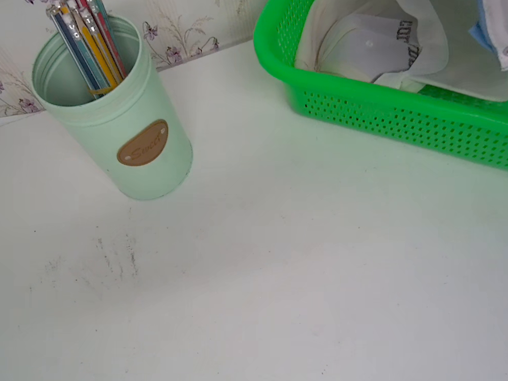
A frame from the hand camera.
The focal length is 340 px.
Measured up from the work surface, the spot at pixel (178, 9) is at 47 mm.
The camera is 350 mm above the work surface.
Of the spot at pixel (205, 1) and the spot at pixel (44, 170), the spot at pixel (44, 170) is lower.
